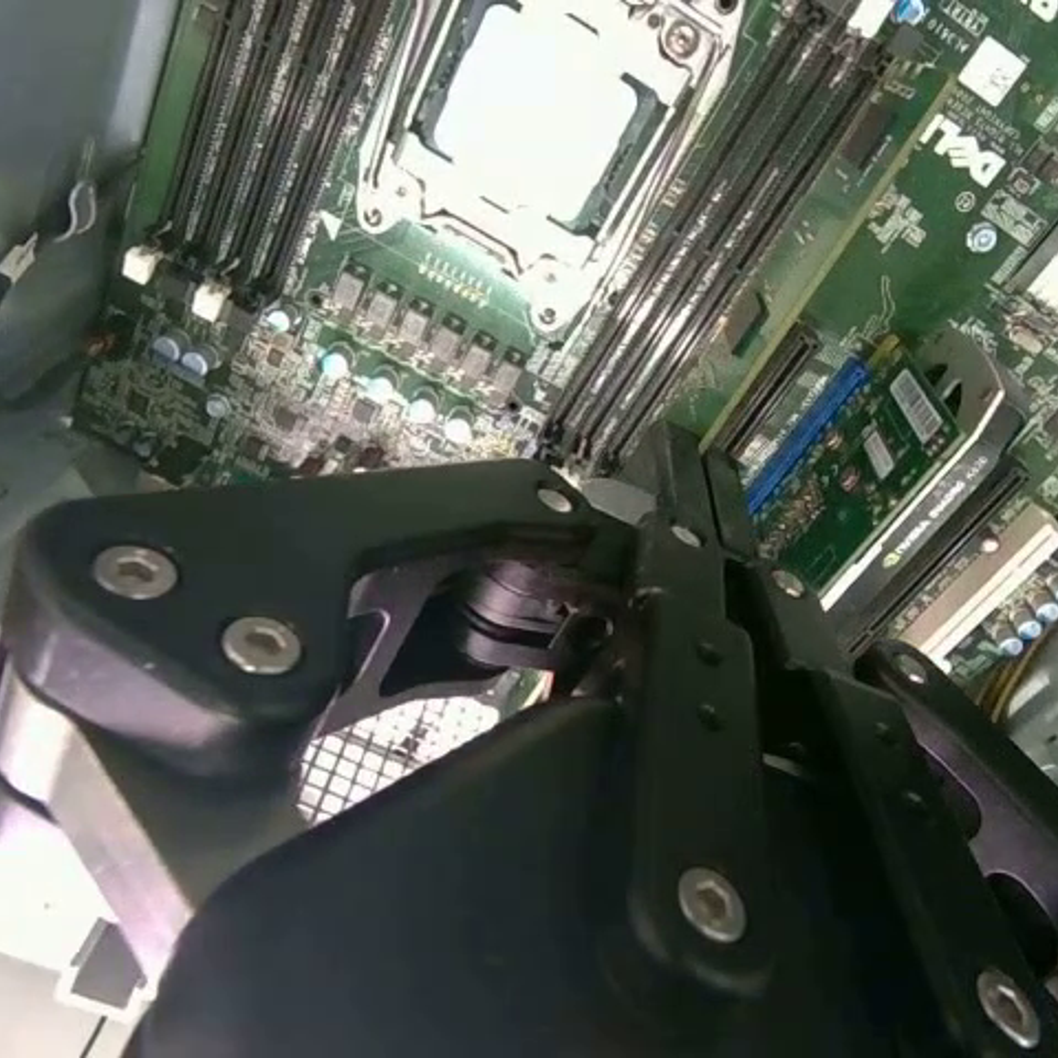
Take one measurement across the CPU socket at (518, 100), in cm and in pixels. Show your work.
Actual size ≈ 7.5 cm
Endpoints: (410, 42), (669, 183)
Size in the image = sqrt((669 - 410)^2 + (183 - 42)^2) = 295 px
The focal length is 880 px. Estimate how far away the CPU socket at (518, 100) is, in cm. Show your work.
Depth = focal length * actual size / size in the image = 880 * 7.5 / 295 = 22.4 cm
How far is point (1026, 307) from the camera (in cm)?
25.1
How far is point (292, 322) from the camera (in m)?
0.262
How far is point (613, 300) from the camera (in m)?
0.256
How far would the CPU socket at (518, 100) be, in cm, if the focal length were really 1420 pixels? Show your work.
Depth = focal length * actual size / size in the image = 1420 * 7.5 / 295 = 36.1 cm
